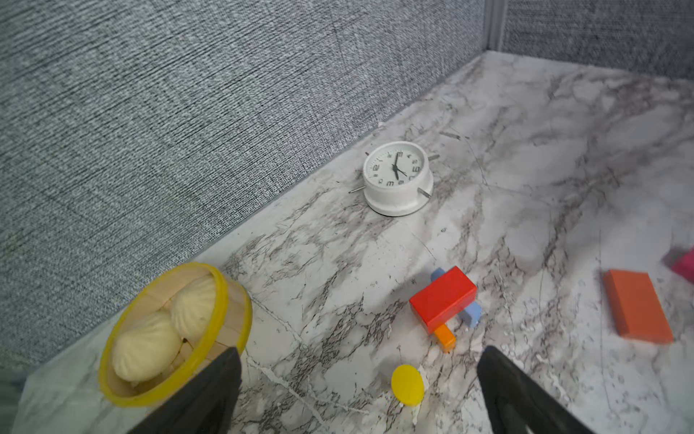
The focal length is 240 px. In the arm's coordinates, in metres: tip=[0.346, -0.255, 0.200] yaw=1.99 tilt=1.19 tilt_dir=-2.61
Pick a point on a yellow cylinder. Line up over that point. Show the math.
Yellow cylinder: pixel (407, 384)
Where the gripper would land: (408, 412)
Error right in the picture ≈ 0.004 m
Error up in the picture ≈ 0.017 m
Picture right, in the arm's axes = (cos(yaw), sin(yaw)) = (cos(1.99), sin(1.99)) = (-0.407, 0.913)
Picture up, in the arm's axes = (-sin(yaw), cos(yaw)) = (-0.913, -0.407)
Move = error right * picture right + error up * picture up = 0.004 * (-0.407, 0.913) + 0.017 * (-0.913, -0.407) = (-0.017, -0.003) m
New position = tip + move = (0.346, -0.255) + (-0.017, -0.003) = (0.329, -0.258) m
Distance to move = sqrt((-0.017)^2 + (-0.003)^2) = 0.017 m
Lined up before moving (within 0.02 m)? 0.017 < 0.02, so yes
